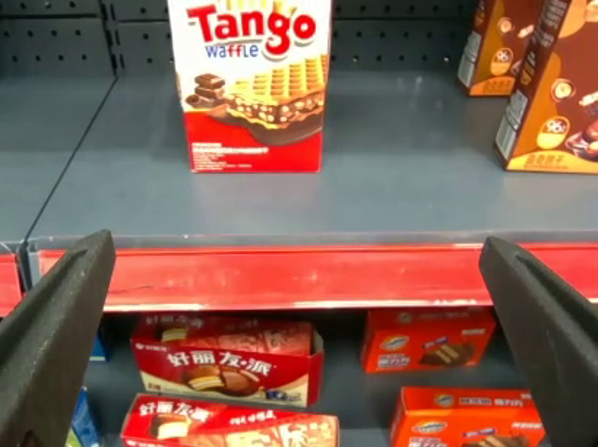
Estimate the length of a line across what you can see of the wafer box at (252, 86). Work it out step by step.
Real size ≈ 11.0 cm
Endpoints: (177, 86), (326, 86)
Apparent size = 326 − 177 = 149 px
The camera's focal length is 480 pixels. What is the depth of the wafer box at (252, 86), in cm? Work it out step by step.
Depth = focal length × real size ÷ apparent size = 480 × 11.0 ÷ 149 = 35.4 cm
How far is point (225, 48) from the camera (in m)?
0.333
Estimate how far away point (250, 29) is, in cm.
32.4
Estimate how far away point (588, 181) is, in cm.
36.0
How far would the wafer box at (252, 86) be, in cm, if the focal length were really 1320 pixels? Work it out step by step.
Depth = focal length × real size ÷ apparent size = 1320 × 11.0 ÷ 149 = 97.4 cm
